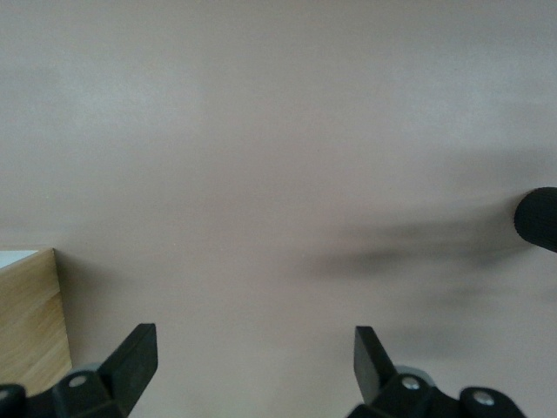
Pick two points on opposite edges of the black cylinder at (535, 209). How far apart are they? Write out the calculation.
Physical span: about 8.8 cm
Endpoints: (535, 189), (535, 244)
Span in pixels = 244 - 189 = 55 px
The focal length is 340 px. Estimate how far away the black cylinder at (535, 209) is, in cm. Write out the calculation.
Distance from the camera = focal length * physical span / span in pixels = 340 * 8.8 / 55 = 54.4 cm
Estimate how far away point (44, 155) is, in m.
0.51
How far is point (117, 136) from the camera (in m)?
0.51
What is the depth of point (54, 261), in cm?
53.6
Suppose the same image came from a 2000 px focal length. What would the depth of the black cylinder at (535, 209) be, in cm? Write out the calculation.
Distance from the camera = focal length * physical span / span in pixels = 2000 * 8.8 / 55 = 320.0 cm
